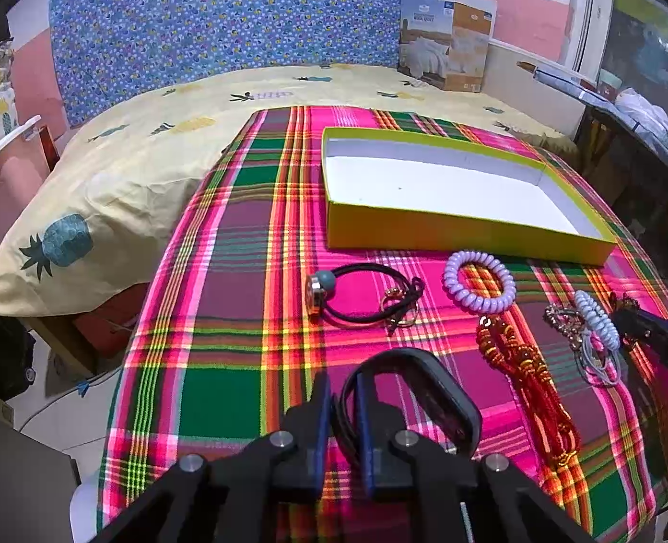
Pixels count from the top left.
Point [439, 309] — depth? (Unit: centimeters) -> About 15.9 cm
Distance from camera to point [334, 466] minus distance to point [395, 456]: what is it? (Unit: centimeters) -> About 3.0 cm
Tell me if point [533, 197] is beyond 10 cm from the camera. Reply YES or NO. -> YES
In this picture, how far from the camera is point [261, 404]? (Unit: centimeters) -> About 11.5 cm
